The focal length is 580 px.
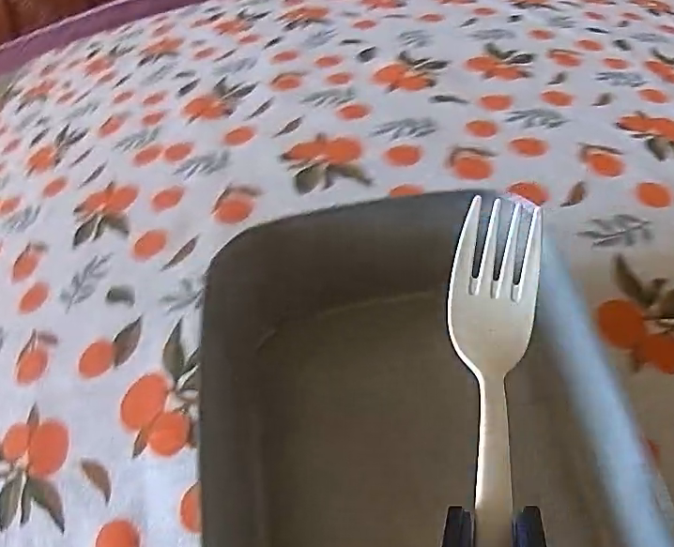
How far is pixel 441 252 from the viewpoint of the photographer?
228 mm

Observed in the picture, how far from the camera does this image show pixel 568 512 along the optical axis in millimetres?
171

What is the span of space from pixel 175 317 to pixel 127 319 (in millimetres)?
28

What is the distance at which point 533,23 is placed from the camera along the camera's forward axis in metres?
0.45

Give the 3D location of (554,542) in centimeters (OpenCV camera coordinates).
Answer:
(6.9, 8.9, 16.5)

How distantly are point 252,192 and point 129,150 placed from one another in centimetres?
12.8

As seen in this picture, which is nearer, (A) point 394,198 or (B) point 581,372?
(B) point 581,372

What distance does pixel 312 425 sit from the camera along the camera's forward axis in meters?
0.21

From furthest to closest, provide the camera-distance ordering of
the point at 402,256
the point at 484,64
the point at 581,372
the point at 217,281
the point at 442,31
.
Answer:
the point at 442,31
the point at 484,64
the point at 402,256
the point at 217,281
the point at 581,372

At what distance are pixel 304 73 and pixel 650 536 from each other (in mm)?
382

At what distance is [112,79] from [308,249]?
0.38 metres

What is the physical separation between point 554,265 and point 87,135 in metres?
0.38

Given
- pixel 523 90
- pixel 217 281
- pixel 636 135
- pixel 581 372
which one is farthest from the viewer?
pixel 523 90

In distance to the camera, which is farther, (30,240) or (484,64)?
(484,64)

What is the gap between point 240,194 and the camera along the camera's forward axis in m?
0.32

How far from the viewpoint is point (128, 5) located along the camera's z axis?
1.06 metres

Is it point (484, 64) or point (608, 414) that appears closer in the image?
point (608, 414)

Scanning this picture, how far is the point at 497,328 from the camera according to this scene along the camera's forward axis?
15.1cm

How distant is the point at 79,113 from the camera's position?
45.7cm

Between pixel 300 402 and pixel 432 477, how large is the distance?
59 mm

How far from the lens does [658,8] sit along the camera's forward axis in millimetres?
480

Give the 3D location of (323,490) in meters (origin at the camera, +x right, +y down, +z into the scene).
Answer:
(-0.007, 0.075, 0.194)

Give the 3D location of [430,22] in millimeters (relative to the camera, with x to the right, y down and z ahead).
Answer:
(67, -218, 462)
